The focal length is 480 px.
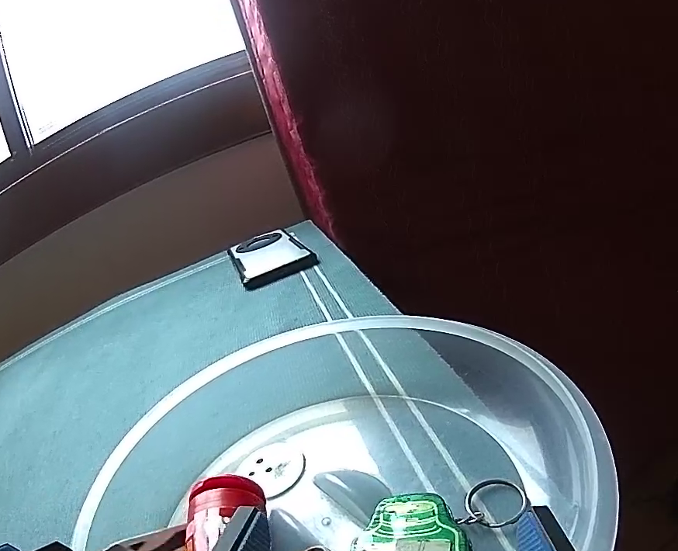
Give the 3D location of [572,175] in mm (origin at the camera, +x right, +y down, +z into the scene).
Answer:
(308, -151, 592)

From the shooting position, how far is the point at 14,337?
2.394 feet

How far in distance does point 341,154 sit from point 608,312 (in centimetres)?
47.6

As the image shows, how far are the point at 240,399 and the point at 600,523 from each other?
19.9 centimetres

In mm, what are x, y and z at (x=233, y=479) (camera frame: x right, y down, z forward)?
(-45, 81, 181)

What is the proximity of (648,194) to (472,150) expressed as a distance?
0.324 metres

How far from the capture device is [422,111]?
0.530m

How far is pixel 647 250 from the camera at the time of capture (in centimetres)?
65.7

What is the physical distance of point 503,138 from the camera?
558 millimetres

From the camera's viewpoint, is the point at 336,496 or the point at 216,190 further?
the point at 216,190

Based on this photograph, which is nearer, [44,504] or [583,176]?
[44,504]

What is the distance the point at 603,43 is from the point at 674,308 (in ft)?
1.565

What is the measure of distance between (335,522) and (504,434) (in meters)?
0.086

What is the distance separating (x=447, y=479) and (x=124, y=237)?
2.315ft

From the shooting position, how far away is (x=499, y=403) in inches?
8.34

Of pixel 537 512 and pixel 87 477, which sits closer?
pixel 537 512

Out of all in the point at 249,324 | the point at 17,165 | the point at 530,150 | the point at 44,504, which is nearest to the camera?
the point at 44,504

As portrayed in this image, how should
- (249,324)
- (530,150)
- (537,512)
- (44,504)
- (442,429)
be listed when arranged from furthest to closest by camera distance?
(530,150), (249,324), (44,504), (442,429), (537,512)

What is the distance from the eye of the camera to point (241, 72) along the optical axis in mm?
745

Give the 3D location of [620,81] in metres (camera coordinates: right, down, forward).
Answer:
(0.388, -0.311, 0.575)

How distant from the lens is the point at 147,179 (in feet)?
2.402

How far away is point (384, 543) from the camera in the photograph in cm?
14.3

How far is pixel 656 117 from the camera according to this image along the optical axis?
603mm
